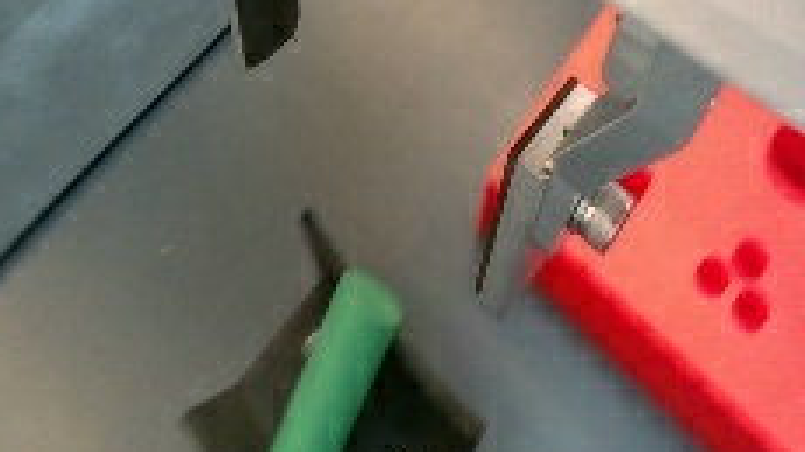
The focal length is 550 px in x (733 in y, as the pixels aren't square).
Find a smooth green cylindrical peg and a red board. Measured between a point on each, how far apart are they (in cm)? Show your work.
Smooth green cylindrical peg: pixel (365, 317), depth ≈ 24.8 cm
Red board: pixel (701, 296), depth ≈ 27.1 cm
Difference in the image plane ≈ 16.9 cm
Depth difference = 27.1 − 24.8 = 2.3 cm
Straight-line distance = √(difference in the image plane² + depth difference²) = √(16.9² + 2.3²) = 17.1 cm
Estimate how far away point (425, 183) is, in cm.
36.2
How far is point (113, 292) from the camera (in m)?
0.363
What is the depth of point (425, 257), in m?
0.346
